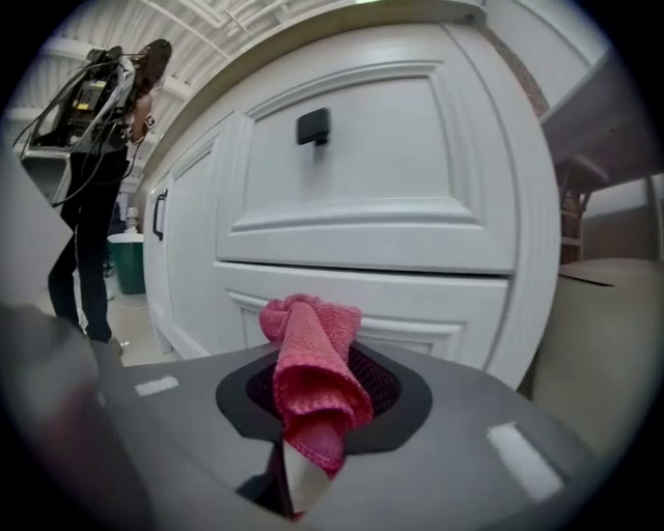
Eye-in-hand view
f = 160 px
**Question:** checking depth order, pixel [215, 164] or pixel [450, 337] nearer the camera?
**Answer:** pixel [450, 337]

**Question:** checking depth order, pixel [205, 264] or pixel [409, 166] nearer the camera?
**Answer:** pixel [409, 166]

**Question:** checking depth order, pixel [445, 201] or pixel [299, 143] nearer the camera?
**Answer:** pixel [445, 201]

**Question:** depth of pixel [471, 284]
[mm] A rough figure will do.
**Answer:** 85 mm

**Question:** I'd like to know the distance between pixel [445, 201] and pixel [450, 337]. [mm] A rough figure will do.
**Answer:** 97 mm

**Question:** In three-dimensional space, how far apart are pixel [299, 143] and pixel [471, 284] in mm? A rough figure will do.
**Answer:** 168 mm

